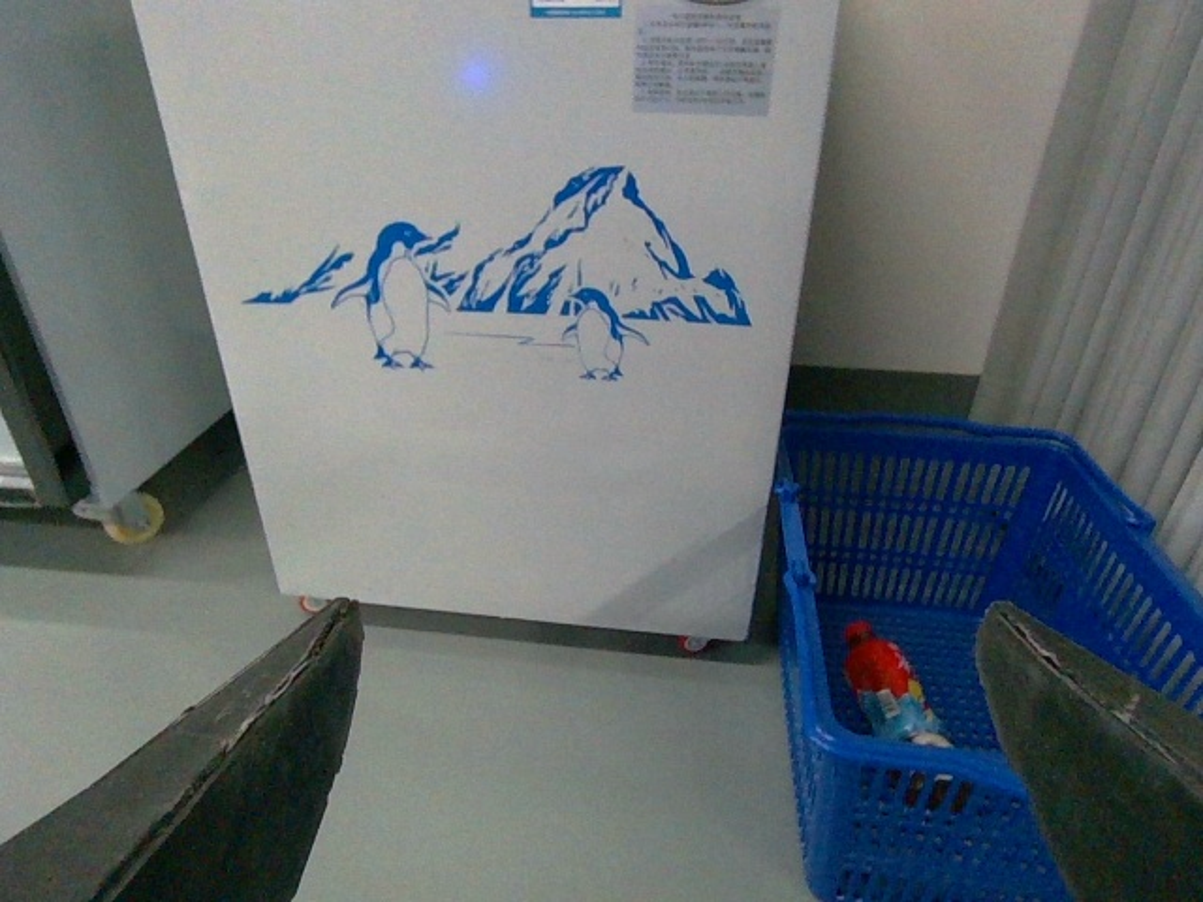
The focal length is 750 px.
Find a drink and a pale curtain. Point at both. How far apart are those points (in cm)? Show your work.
Drink: at (880, 681), depth ≈ 75.0 cm
Pale curtain: at (1126, 282), depth ≈ 76.8 cm
Difference in the image plane ≈ 48.5 cm
Depth difference = 76.8 − 75.0 = 1.8 cm
Straight-line distance = √(difference in the image plane² + depth difference²) = √(48.5² + 1.8²) = 48.5 cm
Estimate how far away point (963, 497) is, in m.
0.847
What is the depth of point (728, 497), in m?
0.689
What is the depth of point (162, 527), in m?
1.081
